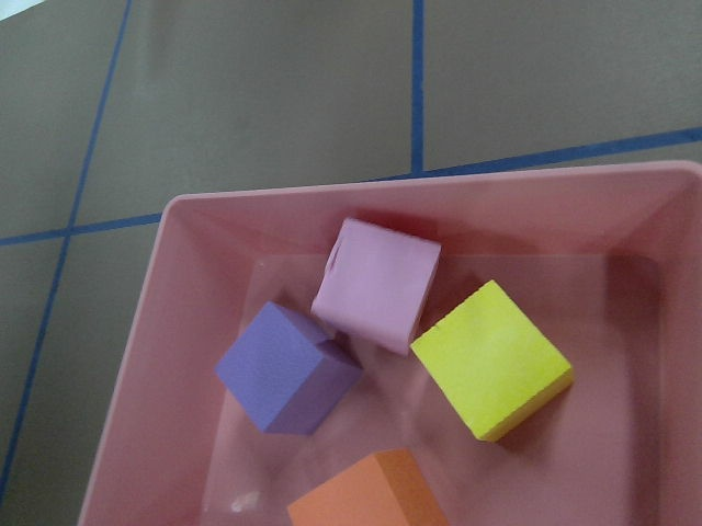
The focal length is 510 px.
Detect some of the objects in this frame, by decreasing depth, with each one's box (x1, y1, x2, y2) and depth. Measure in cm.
1. purple cube: [216, 301, 362, 434], 31.8 cm
2. pink plastic bin: [80, 162, 702, 526], 31.7 cm
3. pink cube: [312, 218, 441, 355], 31.2 cm
4. yellow cube: [411, 281, 574, 442], 27.3 cm
5. orange cube: [287, 449, 449, 526], 26.8 cm

